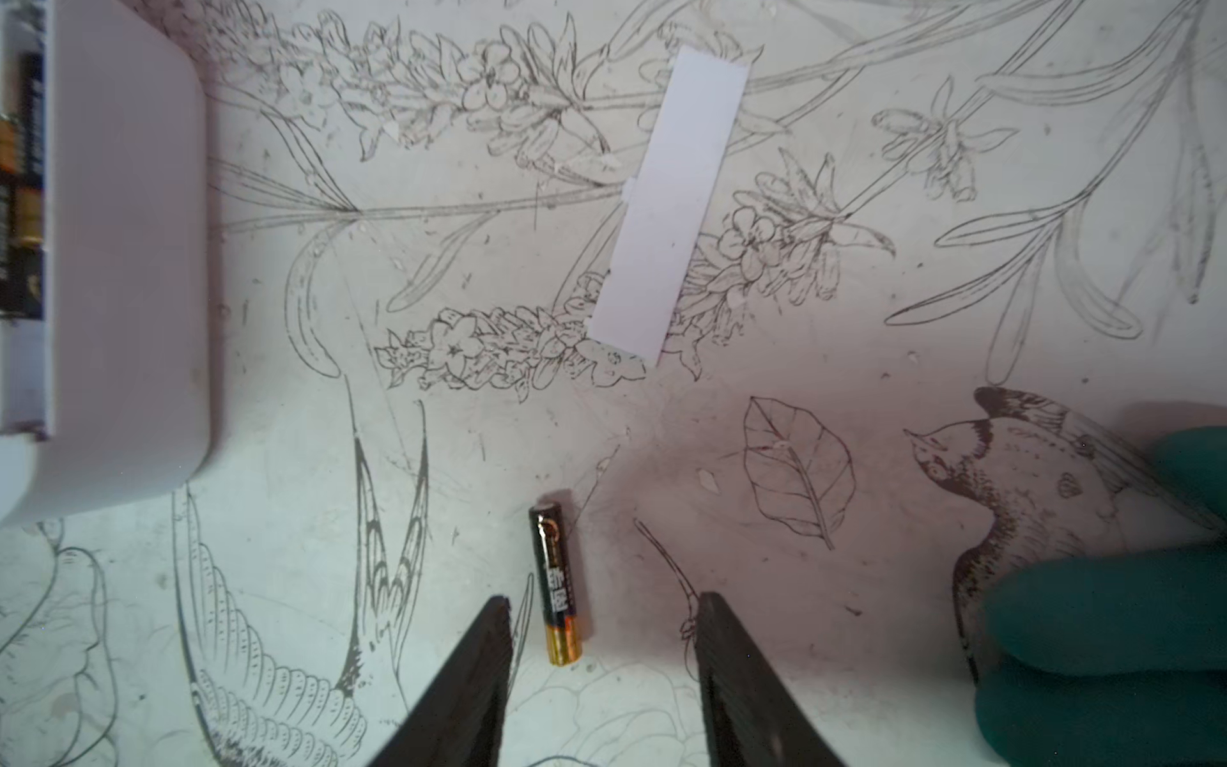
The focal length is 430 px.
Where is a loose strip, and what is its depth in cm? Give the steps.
Pixel: (670, 206)
Edge pixels: (621, 349), (715, 57)
Span in the image = √((715 - 621)² + (349 - 57)²) = 307 px
Physical span ≈ 9.6 cm
Depth = focal length · physical span / span in the image = 430 · 9.6 / 307 = 13.4 cm
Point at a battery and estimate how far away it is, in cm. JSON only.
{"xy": [558, 585], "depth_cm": 12.9}
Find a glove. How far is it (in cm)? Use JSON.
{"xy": [1096, 631], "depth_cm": 11.7}
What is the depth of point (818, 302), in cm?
14.1
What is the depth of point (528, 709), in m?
0.136
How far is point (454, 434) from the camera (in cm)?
14.0
